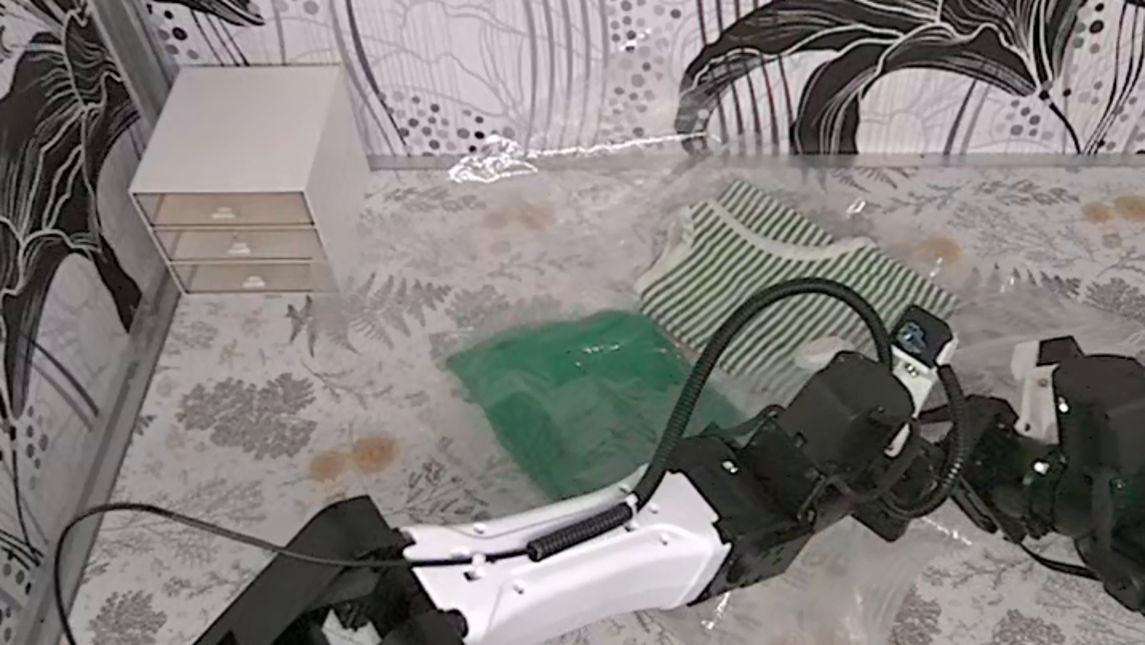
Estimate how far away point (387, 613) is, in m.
0.503
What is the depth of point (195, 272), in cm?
114.0
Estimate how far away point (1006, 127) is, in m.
1.250
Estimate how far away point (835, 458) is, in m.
0.665
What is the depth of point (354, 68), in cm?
118.0
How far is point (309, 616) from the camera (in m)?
0.528
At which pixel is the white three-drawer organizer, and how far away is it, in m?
(248, 178), 1.025 m
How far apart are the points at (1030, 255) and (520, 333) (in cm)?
50.4
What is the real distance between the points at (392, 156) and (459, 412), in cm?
36.0
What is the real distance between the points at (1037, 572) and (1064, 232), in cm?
37.7
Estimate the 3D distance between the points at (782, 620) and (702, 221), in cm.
40.4
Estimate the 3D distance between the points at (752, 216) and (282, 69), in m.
0.494
